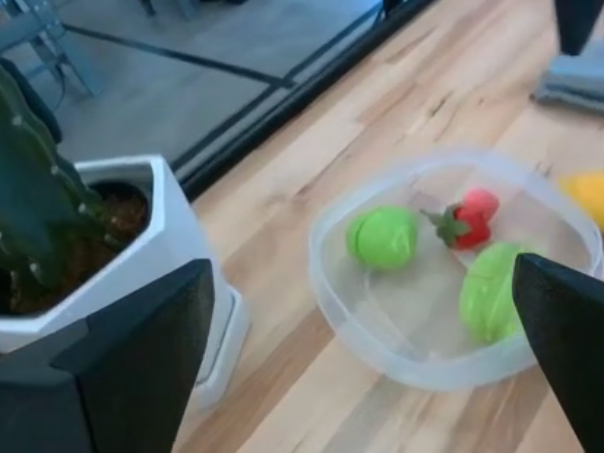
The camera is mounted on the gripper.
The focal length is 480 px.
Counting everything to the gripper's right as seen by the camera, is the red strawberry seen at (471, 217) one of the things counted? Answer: yes
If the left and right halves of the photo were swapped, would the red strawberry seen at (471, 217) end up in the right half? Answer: no
